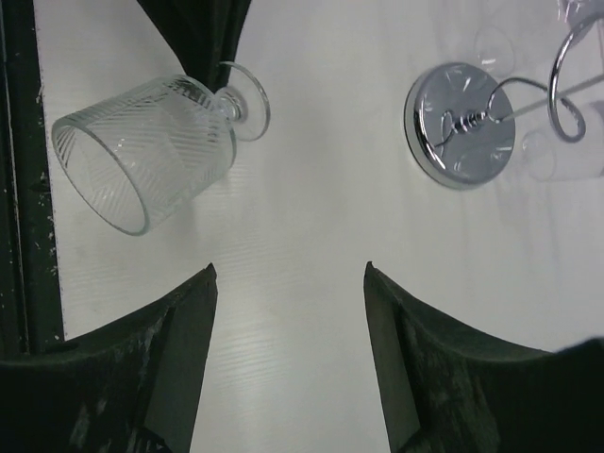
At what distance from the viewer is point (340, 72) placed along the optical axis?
392mm

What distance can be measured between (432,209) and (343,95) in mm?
160

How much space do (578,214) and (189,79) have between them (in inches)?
20.83

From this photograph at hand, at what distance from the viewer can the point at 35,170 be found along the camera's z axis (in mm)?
295

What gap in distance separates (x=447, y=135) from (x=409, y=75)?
8.3cm

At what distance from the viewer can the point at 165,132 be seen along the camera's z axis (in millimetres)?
184

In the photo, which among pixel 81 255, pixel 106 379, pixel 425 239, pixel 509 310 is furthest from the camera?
pixel 509 310

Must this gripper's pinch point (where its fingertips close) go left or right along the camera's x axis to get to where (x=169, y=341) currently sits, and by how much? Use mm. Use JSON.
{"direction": "left", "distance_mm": 30}

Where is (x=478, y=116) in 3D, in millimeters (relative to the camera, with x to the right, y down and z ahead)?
(190, -123, 404)

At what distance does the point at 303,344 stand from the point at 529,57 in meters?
0.473

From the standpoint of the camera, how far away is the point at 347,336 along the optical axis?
1.229 feet

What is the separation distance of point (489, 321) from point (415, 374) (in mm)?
410

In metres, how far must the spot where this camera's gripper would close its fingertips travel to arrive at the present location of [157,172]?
0.088

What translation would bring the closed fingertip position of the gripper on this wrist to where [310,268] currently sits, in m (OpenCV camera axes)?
(0.011, 0.020, 0.217)

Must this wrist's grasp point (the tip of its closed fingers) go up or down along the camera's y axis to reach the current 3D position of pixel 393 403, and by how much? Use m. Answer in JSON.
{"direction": "down", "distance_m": 0.030}

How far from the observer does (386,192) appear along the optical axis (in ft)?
1.316

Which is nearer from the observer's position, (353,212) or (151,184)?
(151,184)

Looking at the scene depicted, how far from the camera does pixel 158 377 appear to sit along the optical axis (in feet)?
0.295

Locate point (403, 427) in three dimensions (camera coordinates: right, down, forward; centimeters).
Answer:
(2.5, 5.1, 9.4)

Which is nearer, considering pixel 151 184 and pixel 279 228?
pixel 151 184

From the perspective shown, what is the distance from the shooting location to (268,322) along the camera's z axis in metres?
0.349

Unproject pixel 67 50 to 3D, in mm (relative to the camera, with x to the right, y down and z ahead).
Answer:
(-200, -150, 309)

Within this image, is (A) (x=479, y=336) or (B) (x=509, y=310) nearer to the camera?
(A) (x=479, y=336)

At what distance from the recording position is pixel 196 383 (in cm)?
12.0

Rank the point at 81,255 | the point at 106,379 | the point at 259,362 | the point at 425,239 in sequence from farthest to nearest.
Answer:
the point at 425,239
the point at 259,362
the point at 81,255
the point at 106,379

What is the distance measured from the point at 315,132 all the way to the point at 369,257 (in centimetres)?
14.0

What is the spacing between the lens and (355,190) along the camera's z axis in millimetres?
389
